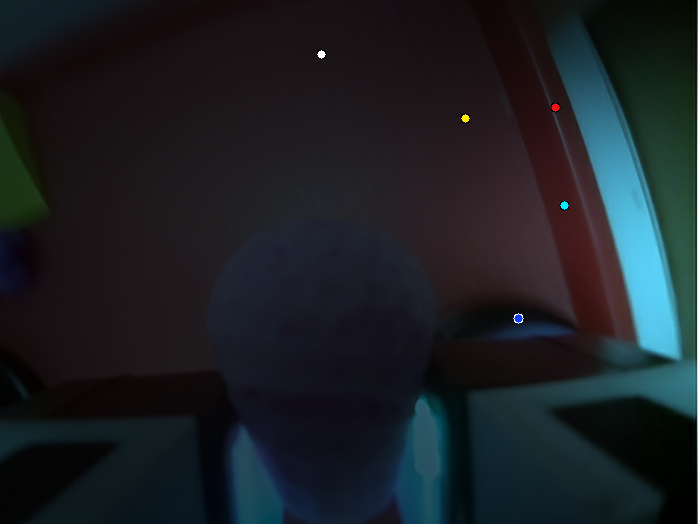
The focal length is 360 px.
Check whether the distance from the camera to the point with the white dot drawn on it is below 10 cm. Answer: nope
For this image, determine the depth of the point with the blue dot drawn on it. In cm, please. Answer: about 16.0 cm
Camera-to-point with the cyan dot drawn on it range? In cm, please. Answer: about 15.6 cm
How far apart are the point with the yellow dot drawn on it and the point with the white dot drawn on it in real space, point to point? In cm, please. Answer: about 7.2 cm
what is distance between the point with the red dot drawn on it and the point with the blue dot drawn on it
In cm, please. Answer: about 9.3 cm
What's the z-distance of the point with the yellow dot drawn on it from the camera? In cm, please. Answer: about 16.1 cm
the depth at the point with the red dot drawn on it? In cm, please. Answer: about 14.5 cm
